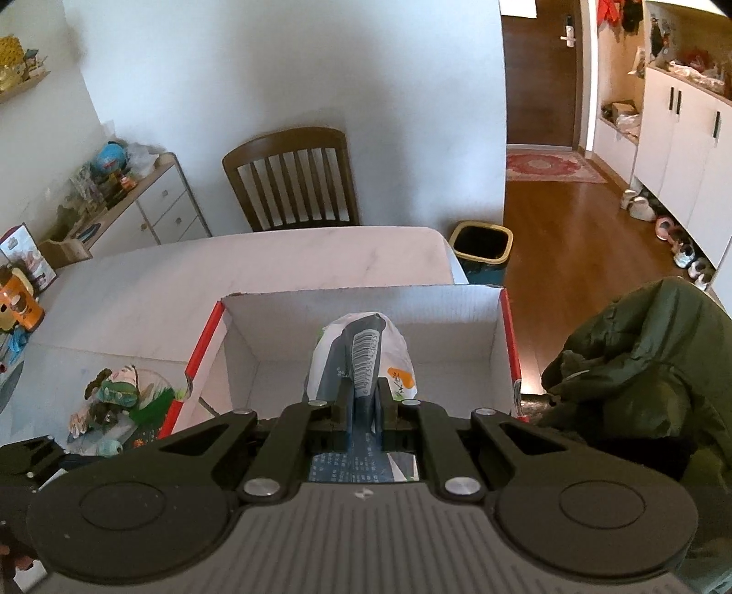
dark green jacket (x, y) - [641, 366]
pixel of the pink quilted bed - Not in view.
pixel of the bin - [481, 247]
the point at [454, 556] vs the point at [96, 136] nearer - The point at [454, 556].
the wooden chair or the point at [515, 89] farther away - The point at [515, 89].
the point at [544, 346] range from camera - 1.2 metres.
